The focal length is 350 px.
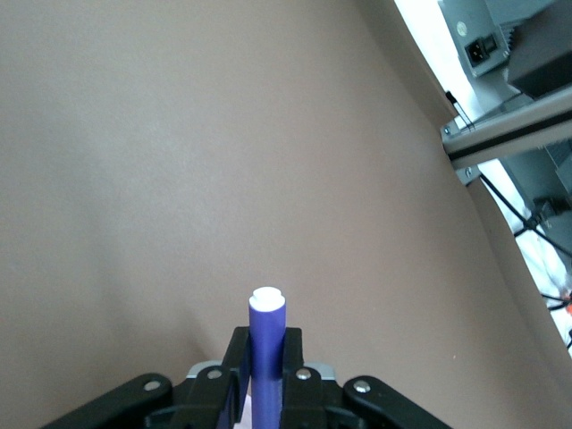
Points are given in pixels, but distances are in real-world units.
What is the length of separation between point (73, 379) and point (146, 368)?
0.169ft

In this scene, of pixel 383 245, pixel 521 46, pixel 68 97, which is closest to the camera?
pixel 68 97

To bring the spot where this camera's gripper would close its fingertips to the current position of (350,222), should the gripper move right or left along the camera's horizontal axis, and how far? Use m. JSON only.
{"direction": "right", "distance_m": 0.075}

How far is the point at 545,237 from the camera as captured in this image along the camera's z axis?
454 mm

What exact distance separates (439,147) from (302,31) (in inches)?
8.11

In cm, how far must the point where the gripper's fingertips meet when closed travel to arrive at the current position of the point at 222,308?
15.2

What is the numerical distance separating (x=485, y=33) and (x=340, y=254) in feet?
1.111

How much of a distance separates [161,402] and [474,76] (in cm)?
51.1

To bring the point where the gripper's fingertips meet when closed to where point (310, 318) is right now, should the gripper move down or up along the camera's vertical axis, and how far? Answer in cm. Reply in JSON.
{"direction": "down", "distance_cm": 3.5}

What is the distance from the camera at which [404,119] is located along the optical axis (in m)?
0.401

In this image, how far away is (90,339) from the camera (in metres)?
0.270

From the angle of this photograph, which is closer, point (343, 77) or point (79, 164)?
point (79, 164)

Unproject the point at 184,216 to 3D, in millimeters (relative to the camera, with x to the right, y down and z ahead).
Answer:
(-92, -1, 305)

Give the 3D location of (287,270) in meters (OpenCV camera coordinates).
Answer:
(-0.001, 0.050, 0.333)

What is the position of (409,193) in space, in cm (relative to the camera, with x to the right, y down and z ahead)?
(13.7, -2.8, 39.2)

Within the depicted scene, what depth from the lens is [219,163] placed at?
322 millimetres

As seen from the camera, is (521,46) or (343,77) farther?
(521,46)

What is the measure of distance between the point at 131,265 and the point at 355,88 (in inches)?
11.43

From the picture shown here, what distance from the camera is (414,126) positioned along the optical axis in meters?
0.405

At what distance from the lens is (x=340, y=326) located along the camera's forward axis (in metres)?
0.345

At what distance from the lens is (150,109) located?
307mm

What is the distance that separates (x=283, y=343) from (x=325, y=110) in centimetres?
28.0

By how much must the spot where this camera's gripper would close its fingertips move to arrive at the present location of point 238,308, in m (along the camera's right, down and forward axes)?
(-0.035, 0.019, 0.148)

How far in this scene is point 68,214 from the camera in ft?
0.905

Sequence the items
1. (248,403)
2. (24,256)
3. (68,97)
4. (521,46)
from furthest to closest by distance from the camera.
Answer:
(521,46) → (68,97) → (24,256) → (248,403)

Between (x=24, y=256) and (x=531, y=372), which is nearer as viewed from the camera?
(x=24, y=256)

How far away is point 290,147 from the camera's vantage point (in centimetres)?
34.8
